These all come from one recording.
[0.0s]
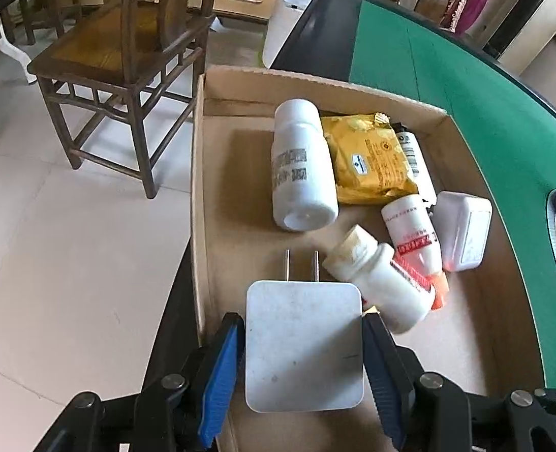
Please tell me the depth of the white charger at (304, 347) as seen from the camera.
10.4 cm.
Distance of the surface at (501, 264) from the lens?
18.0 cm.
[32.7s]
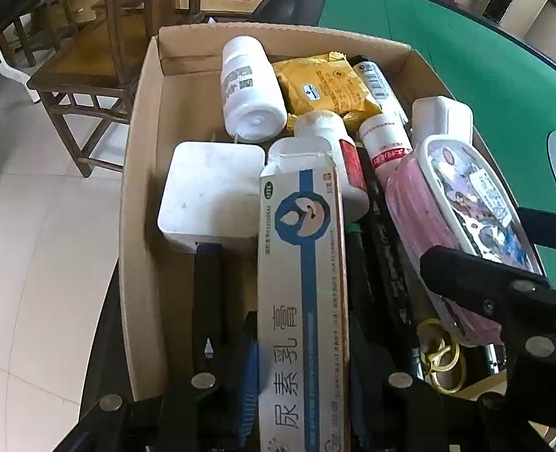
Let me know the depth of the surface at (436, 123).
15.4 cm.
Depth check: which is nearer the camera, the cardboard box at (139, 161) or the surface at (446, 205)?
The surface at (446, 205).
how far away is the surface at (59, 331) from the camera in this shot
79.1 cm.
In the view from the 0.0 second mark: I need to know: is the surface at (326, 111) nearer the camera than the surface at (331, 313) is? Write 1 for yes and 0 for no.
0
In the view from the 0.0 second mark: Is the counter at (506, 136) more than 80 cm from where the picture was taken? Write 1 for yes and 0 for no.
0
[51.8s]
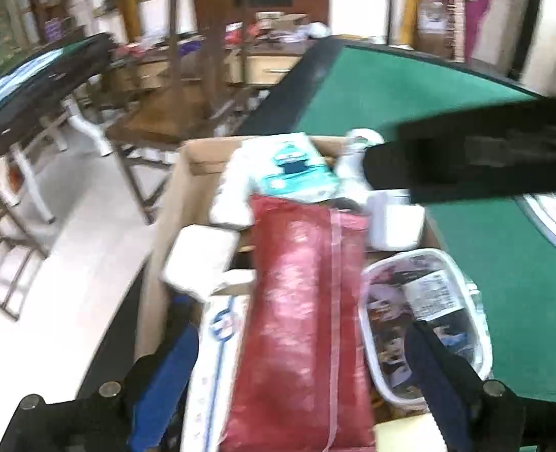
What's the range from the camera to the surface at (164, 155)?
101.3 cm.
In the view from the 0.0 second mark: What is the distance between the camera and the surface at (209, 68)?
16.9 cm.
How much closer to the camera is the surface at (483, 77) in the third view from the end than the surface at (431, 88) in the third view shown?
6.9 cm.
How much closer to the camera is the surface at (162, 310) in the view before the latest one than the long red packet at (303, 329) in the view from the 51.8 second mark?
2.6 cm.
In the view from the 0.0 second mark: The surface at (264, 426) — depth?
12.5 cm.
